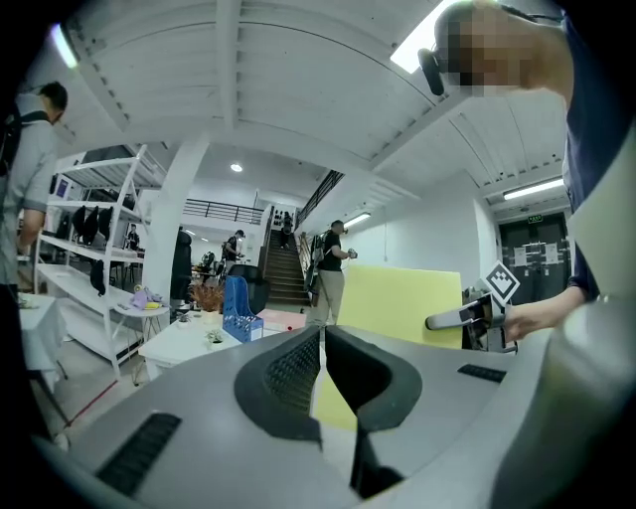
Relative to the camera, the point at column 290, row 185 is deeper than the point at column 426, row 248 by 4.51 meters.
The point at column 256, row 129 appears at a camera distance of 1.46 meters.
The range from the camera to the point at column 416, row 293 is 0.26 meters.
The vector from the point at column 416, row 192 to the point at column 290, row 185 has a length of 5.87 meters.
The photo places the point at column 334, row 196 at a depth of 3.21 meters.
